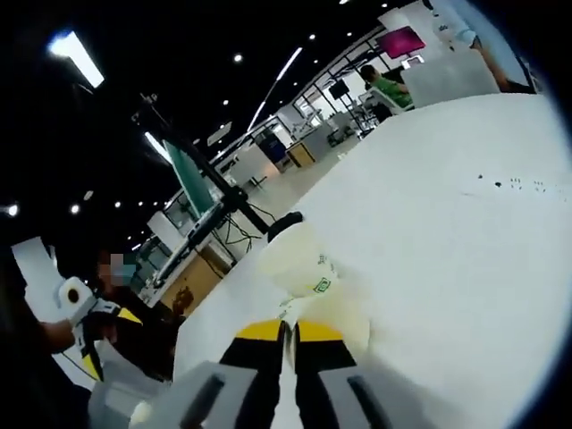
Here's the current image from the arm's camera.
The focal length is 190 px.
Q: does point (340, 246) sit further than 10 centimeters away from the lens
A: yes
Q: Measured from the camera, is point (300, 87) farther than point (198, 161)?
A: yes
Q: how much farther is point (403, 132) compared to point (284, 276)
Report lengths in centimetres. Just the number.
A: 28.9
